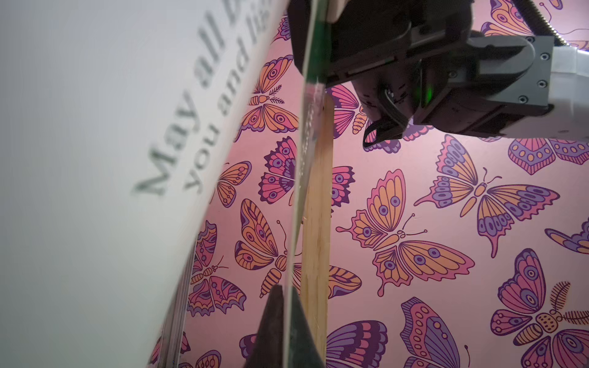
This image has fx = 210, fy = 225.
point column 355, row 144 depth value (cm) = 50.5
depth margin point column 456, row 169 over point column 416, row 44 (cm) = 32.9
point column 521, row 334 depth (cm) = 38.6
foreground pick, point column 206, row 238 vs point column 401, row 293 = point column 401, row 293
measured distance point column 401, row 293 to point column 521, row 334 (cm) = 20.7
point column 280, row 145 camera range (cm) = 54.4
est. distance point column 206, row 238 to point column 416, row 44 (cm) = 55.4
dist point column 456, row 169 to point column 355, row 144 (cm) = 22.1
